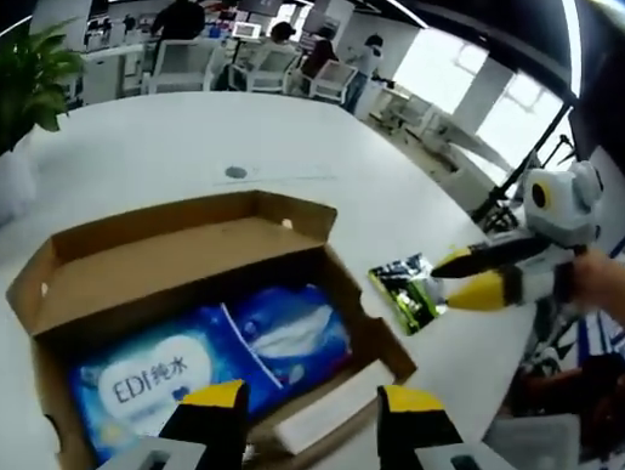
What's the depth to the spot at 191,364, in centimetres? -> around 17.4 cm
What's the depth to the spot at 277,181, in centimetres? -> around 48.0 cm
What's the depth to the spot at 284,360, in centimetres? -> around 20.2 cm
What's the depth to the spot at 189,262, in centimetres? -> around 21.3 cm
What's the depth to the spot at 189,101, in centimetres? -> around 67.7 cm
